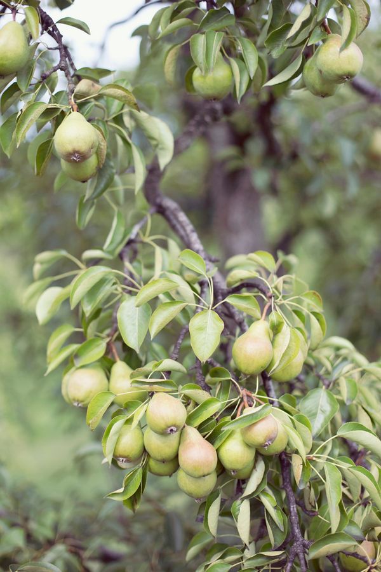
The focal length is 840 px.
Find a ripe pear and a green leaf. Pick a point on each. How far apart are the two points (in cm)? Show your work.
Ripe pear: pixel (253, 349), depth ≈ 111.6 cm
Green leaf: pixel (333, 492), depth ≈ 109.6 cm
Offset across the image ≈ 21.2 cm
Depth offset = 111.6 − 109.6 = 2.0 cm
Distance = √(offset across the image² + depth offset²) = √(21.2² + 2.0²) = 21.3 cm
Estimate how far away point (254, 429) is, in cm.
107.2
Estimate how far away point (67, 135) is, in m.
1.111
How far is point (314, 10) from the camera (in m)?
1.183
